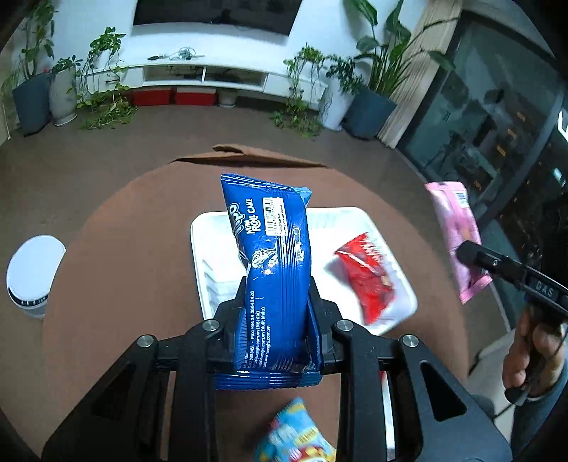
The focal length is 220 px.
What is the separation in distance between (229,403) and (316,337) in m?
0.20

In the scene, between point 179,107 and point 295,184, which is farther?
point 179,107

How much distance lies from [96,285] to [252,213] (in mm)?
271

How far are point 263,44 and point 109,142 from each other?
166.6 centimetres

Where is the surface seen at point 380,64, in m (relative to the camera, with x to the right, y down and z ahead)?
(1.074, -1.743, 1.654)

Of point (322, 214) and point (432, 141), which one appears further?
point (432, 141)

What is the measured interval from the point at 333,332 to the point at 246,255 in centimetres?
5.3

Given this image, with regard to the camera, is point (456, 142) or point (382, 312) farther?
point (456, 142)

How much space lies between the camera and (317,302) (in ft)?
0.31

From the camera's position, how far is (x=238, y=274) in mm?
284

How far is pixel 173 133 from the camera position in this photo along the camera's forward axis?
1.55 m

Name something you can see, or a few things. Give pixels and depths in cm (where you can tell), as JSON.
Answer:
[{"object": "white tray", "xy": [209, 249]}, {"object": "round brown table", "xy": [124, 267], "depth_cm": 24.5}, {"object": "red packet", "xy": [369, 281], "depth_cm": 30.5}, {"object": "blue Mini Roll Cake packet", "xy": [273, 256], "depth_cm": 10.4}]

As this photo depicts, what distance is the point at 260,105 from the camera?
2175 millimetres

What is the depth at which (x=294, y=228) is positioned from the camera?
0.11m

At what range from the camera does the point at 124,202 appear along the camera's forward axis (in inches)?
12.10

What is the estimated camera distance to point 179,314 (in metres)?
0.24

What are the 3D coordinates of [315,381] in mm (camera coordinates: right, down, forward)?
(18, 79, 92)

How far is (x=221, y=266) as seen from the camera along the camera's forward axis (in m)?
0.28
